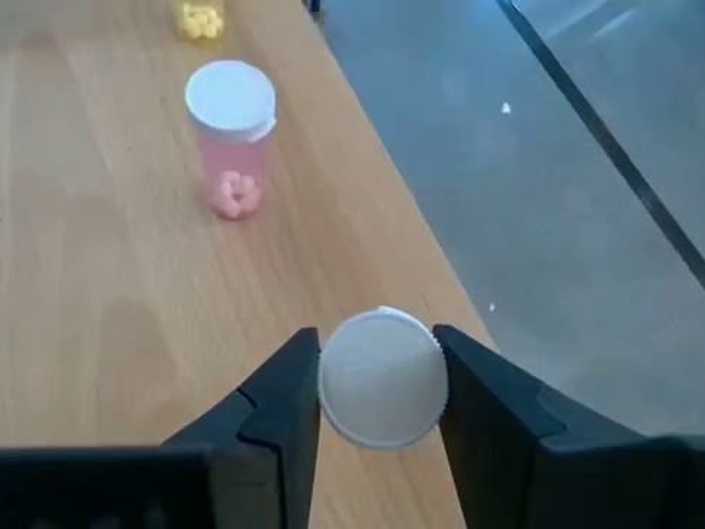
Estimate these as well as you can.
- From this vantage point, how far off is the white cap at pixel (385,373)? Tell me briefly.
- The depth is 4 inches.
- For the log: distance between the white cap at pixel (385,373) and the pink bottle at pixel (231,140)? Tell me briefly.
- About 3 inches, straight-line.
- Please report the distance between the lens and the pink bottle at pixel (231,140). Tell me briefly.
- Its depth is about 6 inches.
- the depth at pixel (607,55)? Tell me briefly.
- I'd estimate 70 inches.
- From the camera, how far is pixel (573,231)? Tell me briefly.
- 57 inches, roughly.
